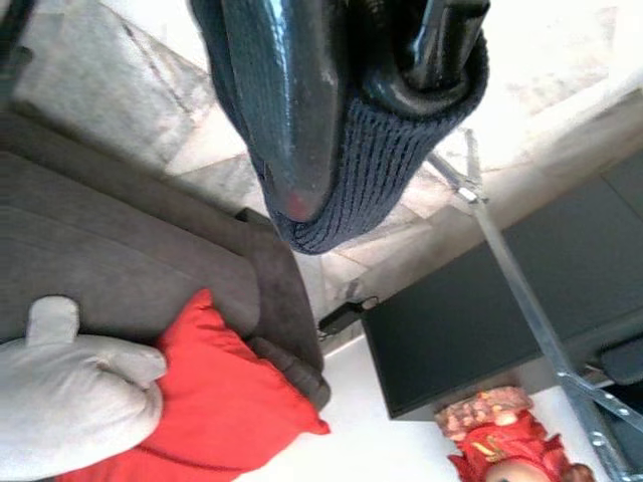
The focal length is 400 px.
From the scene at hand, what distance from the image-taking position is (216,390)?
26.62 inches

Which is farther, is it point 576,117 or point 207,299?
point 576,117

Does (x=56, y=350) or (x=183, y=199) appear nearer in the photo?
(x=56, y=350)

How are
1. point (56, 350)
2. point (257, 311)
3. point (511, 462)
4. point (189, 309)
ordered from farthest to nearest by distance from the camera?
1. point (511, 462)
2. point (257, 311)
3. point (189, 309)
4. point (56, 350)

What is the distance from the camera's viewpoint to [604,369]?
36.09 inches

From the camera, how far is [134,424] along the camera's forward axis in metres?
0.60

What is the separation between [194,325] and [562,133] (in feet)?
3.52

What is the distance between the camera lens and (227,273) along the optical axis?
2.610ft

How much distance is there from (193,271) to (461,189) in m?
0.52

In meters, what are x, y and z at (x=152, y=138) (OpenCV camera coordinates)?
(-0.362, -0.227, 0.863)

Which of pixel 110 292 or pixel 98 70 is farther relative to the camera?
pixel 98 70

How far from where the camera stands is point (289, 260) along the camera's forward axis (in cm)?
103.4

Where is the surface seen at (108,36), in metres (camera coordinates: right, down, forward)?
(-0.373, -0.362, 0.702)

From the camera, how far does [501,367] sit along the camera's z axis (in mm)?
924

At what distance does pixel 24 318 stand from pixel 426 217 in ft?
3.43

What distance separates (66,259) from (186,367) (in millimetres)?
247

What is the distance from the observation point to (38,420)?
1.733 feet

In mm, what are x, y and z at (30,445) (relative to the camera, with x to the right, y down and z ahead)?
(-388, 270, 533)

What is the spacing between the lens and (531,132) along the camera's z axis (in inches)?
42.21

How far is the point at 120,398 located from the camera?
57.4cm

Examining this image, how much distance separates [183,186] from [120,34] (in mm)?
354

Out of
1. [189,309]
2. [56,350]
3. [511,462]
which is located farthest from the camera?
[511,462]

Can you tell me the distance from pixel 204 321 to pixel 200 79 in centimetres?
46.9
